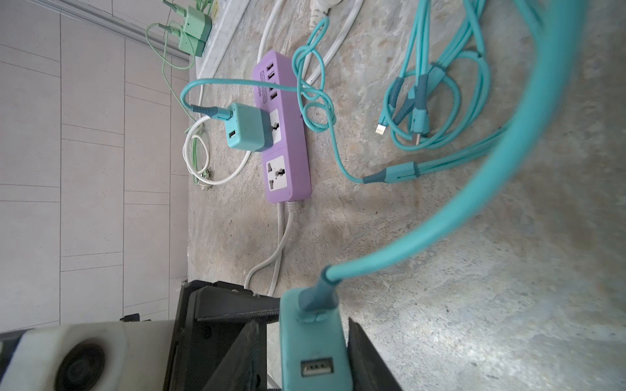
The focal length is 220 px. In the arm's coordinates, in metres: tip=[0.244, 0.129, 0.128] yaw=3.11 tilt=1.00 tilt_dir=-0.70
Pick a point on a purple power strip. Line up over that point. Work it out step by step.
Purple power strip: at (288, 162)
Where the gripper would land: (417, 287)
Error right in the image ~ -0.117 m
Error up in the image ~ 0.111 m
Image right, in the arm's axes = (cos(yaw), sin(yaw)) = (cos(3.11), sin(3.11)) = (-1.000, 0.032)
Image up, in the arm's axes = (-sin(yaw), cos(yaw)) = (-0.032, -1.000)
Move = error right * image right + error up * image up = -0.117 * (-1.000, 0.032) + 0.111 * (-0.032, -1.000) = (0.113, -0.115) m
New position = tip + move = (0.244, 0.129) + (0.113, -0.115) = (0.357, 0.014) m
Distance to move = sqrt(0.113**2 + (-0.115)**2) = 0.161 m
Already lined up (within 0.02 m)? 0.161 >= 0.02, so no
